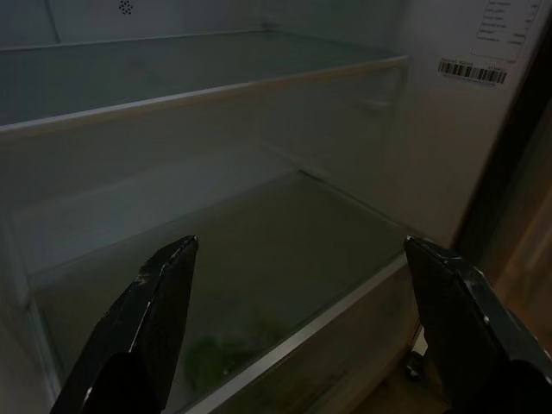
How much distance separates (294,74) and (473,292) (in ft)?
0.856

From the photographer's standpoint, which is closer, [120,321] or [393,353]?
[120,321]

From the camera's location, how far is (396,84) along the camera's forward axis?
425 mm

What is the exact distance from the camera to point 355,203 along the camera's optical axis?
1.745 feet

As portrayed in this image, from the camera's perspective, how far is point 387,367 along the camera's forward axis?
22.71 inches

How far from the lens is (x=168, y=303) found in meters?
0.080

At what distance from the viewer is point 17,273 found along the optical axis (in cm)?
36.3

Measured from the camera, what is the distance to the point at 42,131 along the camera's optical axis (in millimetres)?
192

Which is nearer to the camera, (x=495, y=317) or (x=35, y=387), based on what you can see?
(x=495, y=317)

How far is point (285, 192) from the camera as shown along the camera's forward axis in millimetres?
571

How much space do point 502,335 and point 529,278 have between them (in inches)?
15.59

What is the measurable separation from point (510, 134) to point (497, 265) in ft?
0.517

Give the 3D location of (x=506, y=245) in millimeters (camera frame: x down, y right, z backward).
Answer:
(45, 271, -398)

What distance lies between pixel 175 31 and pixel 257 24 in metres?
0.145

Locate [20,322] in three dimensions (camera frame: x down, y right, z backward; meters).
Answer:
(0.099, -0.218, -0.294)

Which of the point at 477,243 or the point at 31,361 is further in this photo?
the point at 477,243

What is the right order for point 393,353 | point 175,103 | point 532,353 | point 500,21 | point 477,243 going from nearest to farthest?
point 532,353 → point 175,103 → point 500,21 → point 477,243 → point 393,353

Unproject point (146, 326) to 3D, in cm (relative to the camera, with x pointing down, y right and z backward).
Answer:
(2.4, -2.6, -6.8)

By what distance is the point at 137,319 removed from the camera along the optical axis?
0.069m

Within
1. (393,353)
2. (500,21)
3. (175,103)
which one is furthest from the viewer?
(393,353)

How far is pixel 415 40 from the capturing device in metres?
0.390

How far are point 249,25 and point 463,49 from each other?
0.334 metres

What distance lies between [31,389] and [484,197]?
0.476 m
